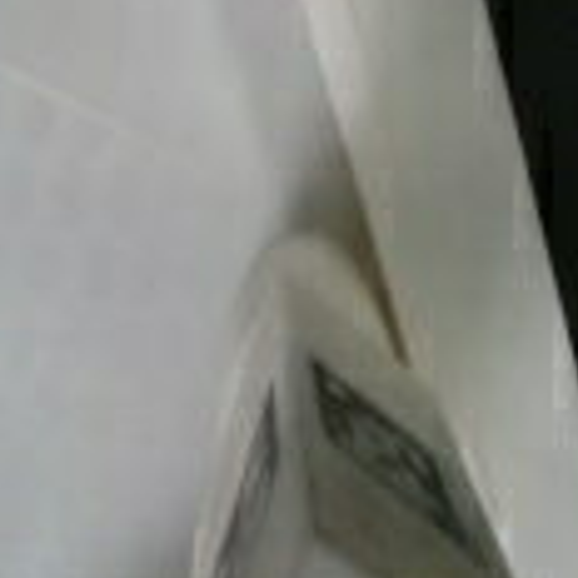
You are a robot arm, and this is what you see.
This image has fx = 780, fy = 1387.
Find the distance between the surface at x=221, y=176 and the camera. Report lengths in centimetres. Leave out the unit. 15.8
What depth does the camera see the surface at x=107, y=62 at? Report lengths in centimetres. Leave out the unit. 15.4
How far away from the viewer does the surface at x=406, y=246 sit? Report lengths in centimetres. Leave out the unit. 13.4
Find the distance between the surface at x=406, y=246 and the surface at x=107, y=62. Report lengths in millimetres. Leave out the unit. 62
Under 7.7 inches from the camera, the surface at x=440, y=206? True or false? True.
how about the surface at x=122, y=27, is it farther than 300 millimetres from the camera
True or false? False.
